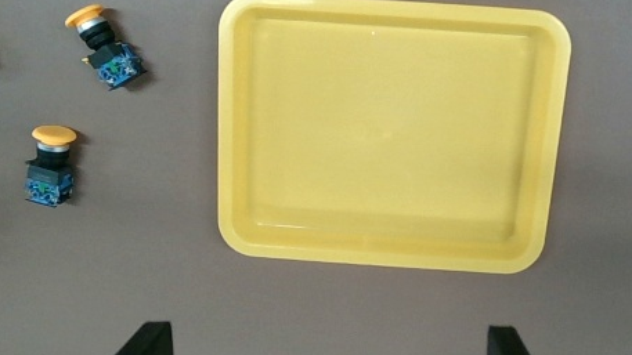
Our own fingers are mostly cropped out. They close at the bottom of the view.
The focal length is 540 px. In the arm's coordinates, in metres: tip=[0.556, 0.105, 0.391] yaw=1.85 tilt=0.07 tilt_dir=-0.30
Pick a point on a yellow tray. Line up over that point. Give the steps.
Yellow tray: pixel (390, 127)
Going straight down, the gripper lands at: (372, 135)
Offset right in the image: about 0.019 m
Offset up in the image: about 0.008 m
Image right, in the arm's axes = (cos(yaw), sin(yaw)) = (cos(1.85), sin(1.85)) = (-0.276, 0.961)
Image up, in the arm's axes = (-sin(yaw), cos(yaw)) = (-0.961, -0.276)
Move = offset right * image right + offset up * image up = 0.019 * (-0.276, 0.961) + 0.008 * (-0.961, -0.276) = (-0.013, 0.016) m
New position = tip + move = (0.556, 0.105) + (-0.013, 0.016) = (0.543, 0.121) m
Distance to move = sqrt((-0.013)^2 + 0.016^2) = 0.021 m
Lined up before the move (within 0.02 m)? 0.021 >= 0.02, so no
